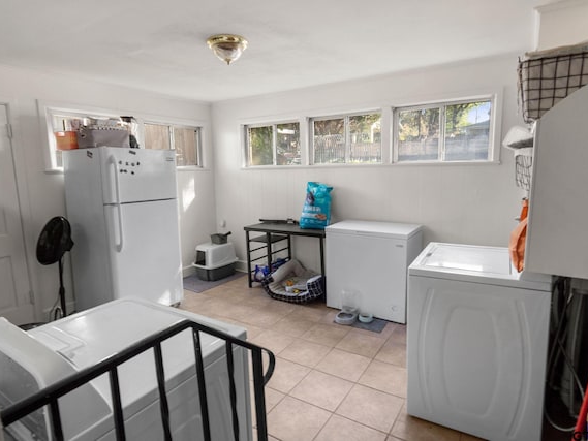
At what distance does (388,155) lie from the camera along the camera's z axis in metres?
3.55

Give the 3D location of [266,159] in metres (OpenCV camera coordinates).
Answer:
(-0.36, -0.79, 4.54)

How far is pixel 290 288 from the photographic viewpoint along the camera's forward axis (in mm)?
3844

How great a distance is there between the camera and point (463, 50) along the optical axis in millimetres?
2725

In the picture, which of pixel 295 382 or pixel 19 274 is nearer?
pixel 295 382

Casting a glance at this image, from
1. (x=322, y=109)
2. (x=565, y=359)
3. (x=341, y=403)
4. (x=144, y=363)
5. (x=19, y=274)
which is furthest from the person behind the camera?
(x=322, y=109)

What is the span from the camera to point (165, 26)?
2.13 metres

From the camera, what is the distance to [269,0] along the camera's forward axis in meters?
1.84

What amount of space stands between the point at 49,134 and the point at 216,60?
1714mm

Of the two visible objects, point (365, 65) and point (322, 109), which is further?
point (322, 109)

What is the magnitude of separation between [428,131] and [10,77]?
370cm

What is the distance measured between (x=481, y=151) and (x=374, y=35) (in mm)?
1549

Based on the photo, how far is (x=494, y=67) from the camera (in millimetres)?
2972

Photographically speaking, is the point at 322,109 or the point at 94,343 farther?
the point at 322,109

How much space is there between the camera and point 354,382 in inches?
91.7

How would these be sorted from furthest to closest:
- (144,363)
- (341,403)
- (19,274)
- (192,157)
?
1. (192,157)
2. (19,274)
3. (341,403)
4. (144,363)

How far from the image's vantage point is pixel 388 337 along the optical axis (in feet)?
9.57

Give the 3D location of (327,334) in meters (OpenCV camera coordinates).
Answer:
(0.28, 0.97, 3.00)

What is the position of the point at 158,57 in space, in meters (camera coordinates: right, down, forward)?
(-1.04, -1.26, 2.71)

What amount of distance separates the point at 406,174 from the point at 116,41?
2659 mm

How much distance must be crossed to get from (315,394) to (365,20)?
2.32 m

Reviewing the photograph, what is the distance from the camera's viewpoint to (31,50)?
99.0 inches

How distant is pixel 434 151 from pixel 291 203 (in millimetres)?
1675
